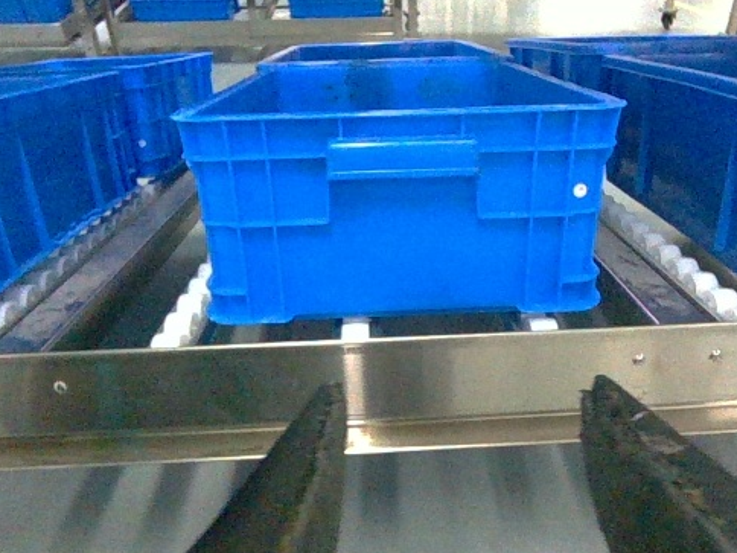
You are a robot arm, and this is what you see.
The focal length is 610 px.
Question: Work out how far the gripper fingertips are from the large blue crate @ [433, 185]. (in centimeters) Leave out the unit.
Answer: 34.2

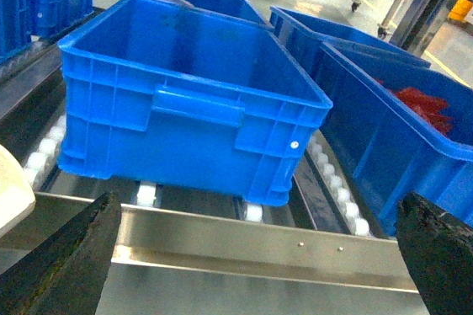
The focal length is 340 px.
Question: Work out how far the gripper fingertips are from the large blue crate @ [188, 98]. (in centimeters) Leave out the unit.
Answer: 27.4

